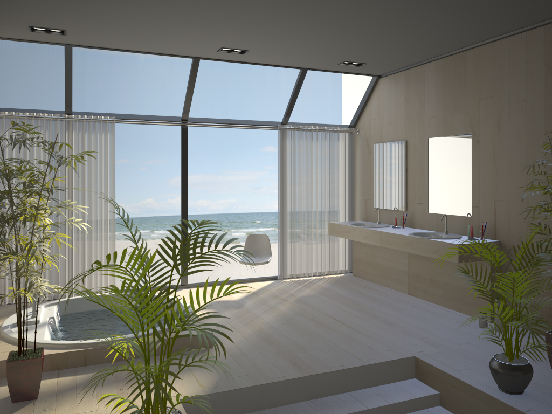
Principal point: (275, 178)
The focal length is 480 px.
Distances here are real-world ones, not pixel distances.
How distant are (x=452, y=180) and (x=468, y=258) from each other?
1.04 m

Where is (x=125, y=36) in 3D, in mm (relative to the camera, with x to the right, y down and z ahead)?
(-1459, -1370, 4620)

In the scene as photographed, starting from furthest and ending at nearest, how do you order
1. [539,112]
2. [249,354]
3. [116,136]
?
[116,136] > [539,112] > [249,354]

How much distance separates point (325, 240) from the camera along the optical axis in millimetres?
6658

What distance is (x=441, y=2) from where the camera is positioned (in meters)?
3.72

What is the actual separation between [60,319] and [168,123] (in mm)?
2481

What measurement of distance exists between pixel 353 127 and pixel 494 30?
2.73 meters

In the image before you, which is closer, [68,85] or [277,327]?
[277,327]

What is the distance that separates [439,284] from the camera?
519 centimetres

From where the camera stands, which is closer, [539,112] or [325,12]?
[325,12]

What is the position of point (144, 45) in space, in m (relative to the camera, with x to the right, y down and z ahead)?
(-1.35, -1.37, 4.90)

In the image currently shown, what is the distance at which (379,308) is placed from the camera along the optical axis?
199 inches

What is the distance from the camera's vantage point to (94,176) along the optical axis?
18.1 feet

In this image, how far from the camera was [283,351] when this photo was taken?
3819 millimetres

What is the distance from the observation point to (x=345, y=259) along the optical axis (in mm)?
6778

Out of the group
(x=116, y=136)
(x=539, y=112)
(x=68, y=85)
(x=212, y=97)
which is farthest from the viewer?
(x=212, y=97)

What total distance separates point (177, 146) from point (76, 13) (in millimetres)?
12308

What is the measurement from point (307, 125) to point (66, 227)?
3.36 meters

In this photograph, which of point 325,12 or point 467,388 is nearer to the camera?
point 467,388

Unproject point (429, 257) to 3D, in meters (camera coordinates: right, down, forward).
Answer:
(1.71, 0.89, 5.32)

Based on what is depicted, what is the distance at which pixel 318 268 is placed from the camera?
21.8ft

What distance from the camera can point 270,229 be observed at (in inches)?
662

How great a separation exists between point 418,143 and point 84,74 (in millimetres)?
12446
